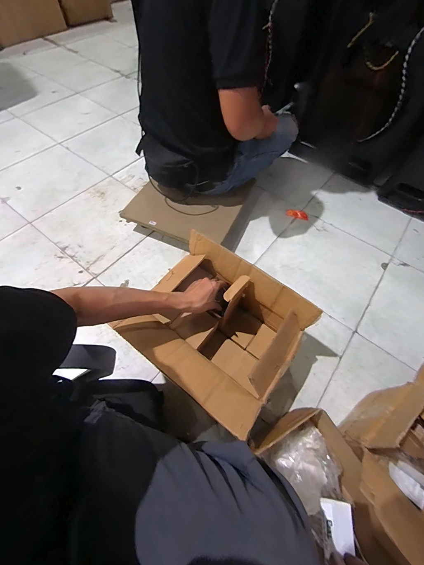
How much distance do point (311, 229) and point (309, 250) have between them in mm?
119

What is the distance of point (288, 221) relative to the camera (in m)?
0.989

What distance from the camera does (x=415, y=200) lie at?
1005 millimetres

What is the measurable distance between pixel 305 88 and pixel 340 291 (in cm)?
73.5

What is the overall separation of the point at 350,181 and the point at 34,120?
1.680 meters

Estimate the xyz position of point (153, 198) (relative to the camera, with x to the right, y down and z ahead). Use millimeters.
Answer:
(-223, -319, 907)

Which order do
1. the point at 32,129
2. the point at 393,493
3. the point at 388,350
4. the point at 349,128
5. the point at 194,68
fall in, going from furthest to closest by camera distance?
the point at 32,129 > the point at 349,128 > the point at 388,350 > the point at 194,68 > the point at 393,493

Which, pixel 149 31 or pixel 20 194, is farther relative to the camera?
pixel 20 194

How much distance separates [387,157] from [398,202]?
19.8 cm

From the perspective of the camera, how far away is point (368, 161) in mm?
1073

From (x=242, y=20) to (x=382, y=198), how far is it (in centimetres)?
93.9

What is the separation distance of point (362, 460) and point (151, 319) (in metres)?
0.517

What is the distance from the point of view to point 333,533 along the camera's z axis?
0.842ft

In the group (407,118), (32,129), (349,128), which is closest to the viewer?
(407,118)

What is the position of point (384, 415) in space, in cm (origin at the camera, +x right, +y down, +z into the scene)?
(36.3, 28.2, 50.3)

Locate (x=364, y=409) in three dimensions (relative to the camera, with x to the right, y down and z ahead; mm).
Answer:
(375, 312, 587)

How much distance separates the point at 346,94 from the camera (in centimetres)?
99.4

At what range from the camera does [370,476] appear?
42.9 centimetres

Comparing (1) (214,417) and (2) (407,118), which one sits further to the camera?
(2) (407,118)

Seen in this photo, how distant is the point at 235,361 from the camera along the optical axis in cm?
64.2

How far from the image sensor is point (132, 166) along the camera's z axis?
1.131 metres

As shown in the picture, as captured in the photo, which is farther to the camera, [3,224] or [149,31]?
[3,224]

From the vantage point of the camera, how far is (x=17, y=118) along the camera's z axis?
4.184 ft
